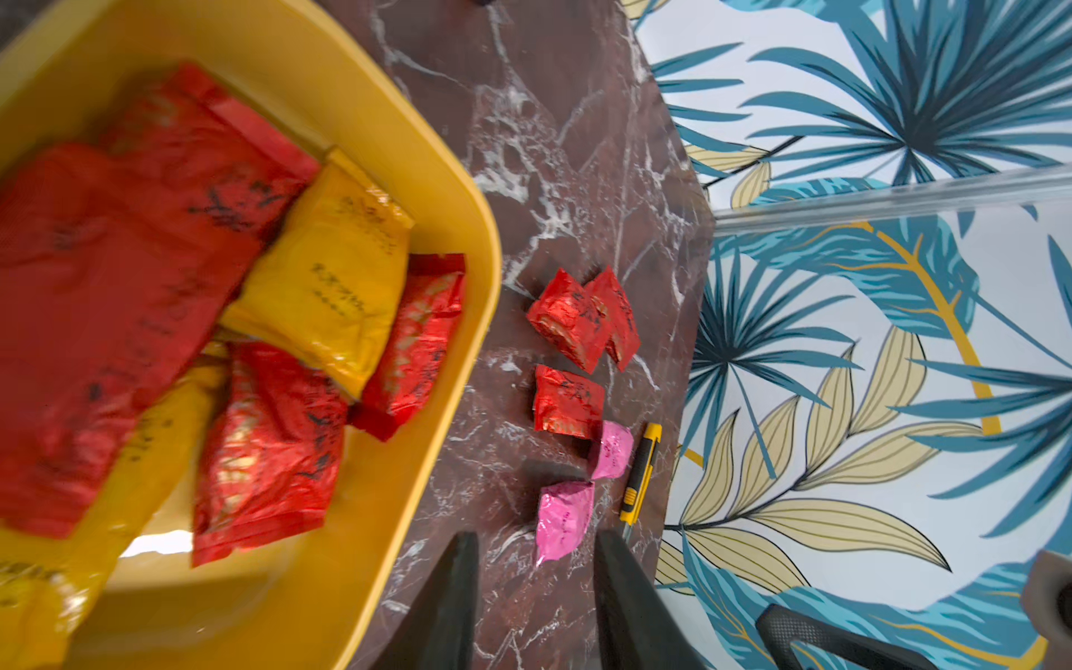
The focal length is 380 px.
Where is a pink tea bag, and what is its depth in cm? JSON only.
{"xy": [608, 454], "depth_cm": 38.2}
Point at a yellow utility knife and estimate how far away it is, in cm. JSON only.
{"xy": [653, 434], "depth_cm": 53.0}
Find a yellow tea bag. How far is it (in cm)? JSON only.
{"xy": [321, 289], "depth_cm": 14.6}
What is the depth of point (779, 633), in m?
0.179
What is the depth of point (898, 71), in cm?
45.0
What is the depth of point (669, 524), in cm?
68.8
